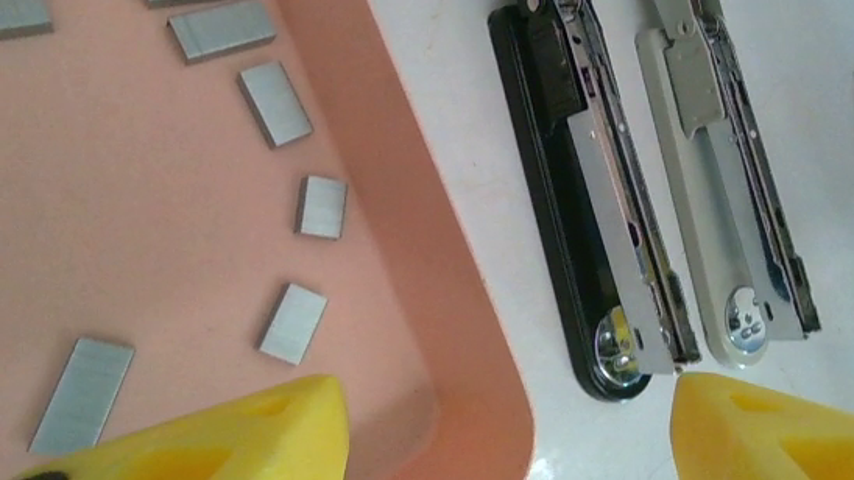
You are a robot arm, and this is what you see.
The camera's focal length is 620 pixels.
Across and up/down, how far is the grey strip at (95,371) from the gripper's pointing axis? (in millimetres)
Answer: 98mm left; 33mm down.
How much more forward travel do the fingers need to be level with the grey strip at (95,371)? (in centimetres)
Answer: ~4.0cm.
